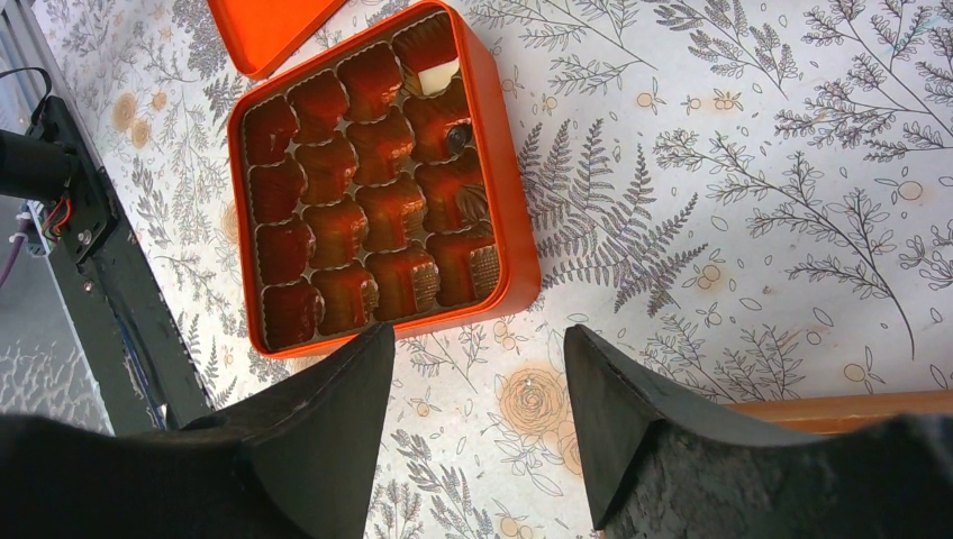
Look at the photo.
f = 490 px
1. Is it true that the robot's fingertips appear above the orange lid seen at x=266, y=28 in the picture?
No.
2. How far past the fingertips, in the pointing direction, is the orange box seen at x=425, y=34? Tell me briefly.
Estimated 8.6 inches.
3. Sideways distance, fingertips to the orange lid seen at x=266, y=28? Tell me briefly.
7.2 inches to the left or so.
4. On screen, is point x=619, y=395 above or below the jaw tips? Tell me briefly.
In the photo, point x=619, y=395 is below the jaw tips.
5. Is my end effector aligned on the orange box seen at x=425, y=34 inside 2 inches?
yes
